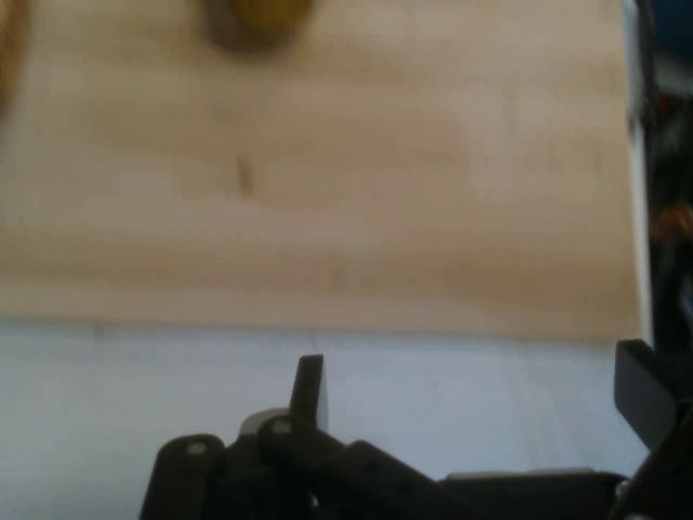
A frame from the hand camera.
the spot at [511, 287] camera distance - 14.5 inches
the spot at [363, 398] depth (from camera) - 13.7 inches
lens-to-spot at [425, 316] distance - 14.2 inches
